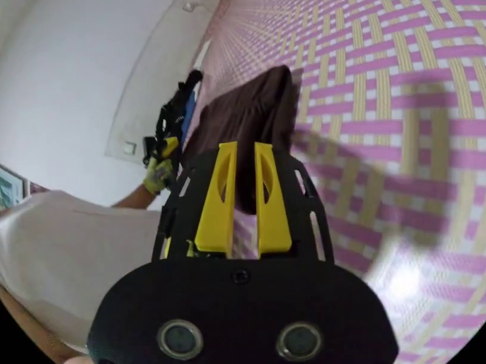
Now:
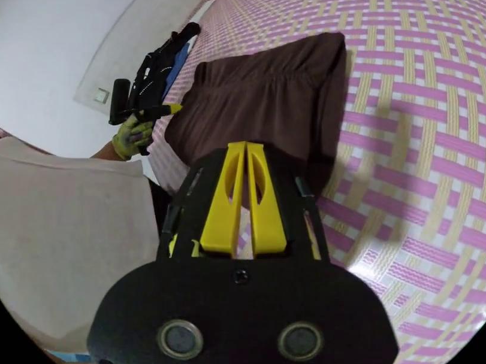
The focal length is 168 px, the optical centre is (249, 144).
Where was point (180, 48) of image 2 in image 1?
[188, 97]
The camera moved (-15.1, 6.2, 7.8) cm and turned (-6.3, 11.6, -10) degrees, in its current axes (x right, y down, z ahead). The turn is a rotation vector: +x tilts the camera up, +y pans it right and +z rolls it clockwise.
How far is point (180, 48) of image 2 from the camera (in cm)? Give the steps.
Same point in image 1: (188, 97)
Lens distortion: too large to triangulate
Depth by eye ≈ 95.8 cm
